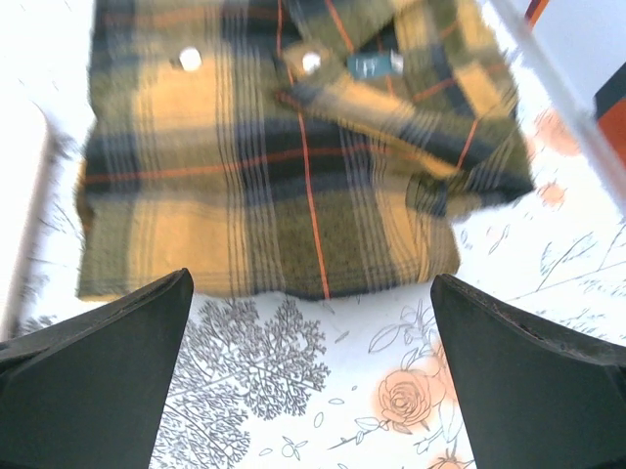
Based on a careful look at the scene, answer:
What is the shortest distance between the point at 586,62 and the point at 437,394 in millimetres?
291

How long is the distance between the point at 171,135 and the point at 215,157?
2.9 cm

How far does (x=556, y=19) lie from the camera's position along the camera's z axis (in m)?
0.322

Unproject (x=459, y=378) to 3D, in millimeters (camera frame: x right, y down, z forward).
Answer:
(46, 46, 122)

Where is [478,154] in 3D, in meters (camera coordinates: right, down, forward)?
(0.089, -0.042, 0.207)

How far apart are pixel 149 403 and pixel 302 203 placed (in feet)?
0.393

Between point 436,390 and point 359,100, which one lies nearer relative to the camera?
point 436,390

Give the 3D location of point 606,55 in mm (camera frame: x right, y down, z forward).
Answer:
(220, -134, 288)

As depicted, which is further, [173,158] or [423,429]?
[173,158]

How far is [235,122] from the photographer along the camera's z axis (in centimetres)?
21.6

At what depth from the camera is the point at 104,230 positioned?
18.6 cm

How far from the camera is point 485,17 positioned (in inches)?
11.77

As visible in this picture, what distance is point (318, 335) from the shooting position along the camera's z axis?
0.205 meters

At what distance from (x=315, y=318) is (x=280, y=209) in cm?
6.2

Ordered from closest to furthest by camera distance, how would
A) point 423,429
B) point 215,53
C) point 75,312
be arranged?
point 423,429 < point 75,312 < point 215,53

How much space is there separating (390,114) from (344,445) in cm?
17.9

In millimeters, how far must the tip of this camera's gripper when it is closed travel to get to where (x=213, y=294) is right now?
58

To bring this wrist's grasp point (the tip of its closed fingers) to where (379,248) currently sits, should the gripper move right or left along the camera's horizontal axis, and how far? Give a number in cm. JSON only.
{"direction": "right", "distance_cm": 3.5}

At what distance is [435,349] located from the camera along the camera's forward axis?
203 mm

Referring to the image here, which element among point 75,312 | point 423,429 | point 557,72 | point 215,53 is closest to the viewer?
point 423,429

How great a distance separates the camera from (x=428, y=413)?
0.191 meters

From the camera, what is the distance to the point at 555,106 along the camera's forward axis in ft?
0.884

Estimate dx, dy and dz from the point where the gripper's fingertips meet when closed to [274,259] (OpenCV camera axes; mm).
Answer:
(-19, -5, 50)

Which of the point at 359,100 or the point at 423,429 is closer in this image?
the point at 423,429

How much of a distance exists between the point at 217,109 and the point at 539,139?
21.0cm

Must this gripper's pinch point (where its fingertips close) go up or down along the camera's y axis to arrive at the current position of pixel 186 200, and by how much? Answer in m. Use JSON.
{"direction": "up", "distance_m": 0.036}

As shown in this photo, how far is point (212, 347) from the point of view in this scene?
0.203 meters
